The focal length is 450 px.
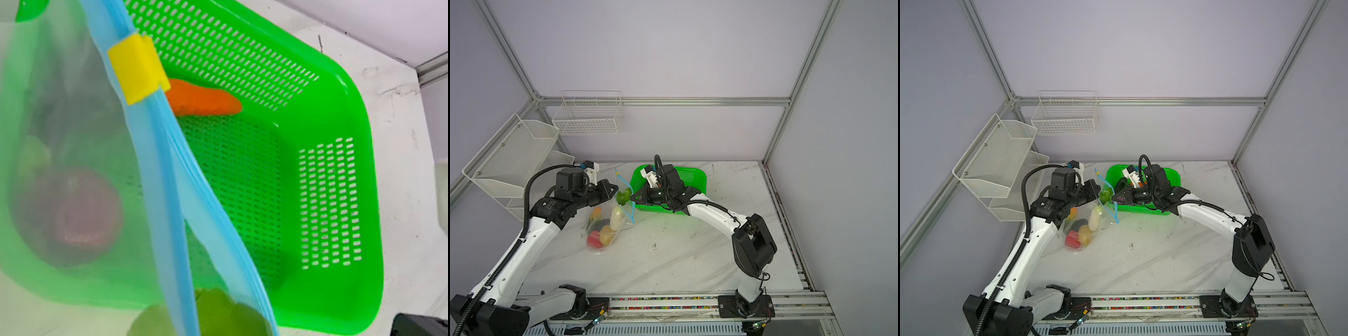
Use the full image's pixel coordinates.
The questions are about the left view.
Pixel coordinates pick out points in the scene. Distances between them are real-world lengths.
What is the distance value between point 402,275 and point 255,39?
39.9 cm

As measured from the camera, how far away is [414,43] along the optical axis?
80.1 cm

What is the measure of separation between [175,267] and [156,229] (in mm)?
11

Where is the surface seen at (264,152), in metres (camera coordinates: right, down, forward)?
(0.045, -0.017, 0.534)

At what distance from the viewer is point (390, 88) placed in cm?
77.7

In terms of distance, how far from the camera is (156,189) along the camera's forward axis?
0.116 meters

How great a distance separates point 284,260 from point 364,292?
9.6 centimetres

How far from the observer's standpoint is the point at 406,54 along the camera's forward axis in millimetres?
835

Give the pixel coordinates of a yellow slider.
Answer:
[138, 67]

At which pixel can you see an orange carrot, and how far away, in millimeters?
(202, 98), 462 millimeters

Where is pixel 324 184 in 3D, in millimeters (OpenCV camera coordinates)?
(111, 17, 515)

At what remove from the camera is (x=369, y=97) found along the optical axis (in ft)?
2.382

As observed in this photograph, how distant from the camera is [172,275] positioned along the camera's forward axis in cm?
11.0

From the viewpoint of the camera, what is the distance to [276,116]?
1.790ft

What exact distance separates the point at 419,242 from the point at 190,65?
1.483ft

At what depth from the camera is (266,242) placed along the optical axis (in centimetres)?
50.2
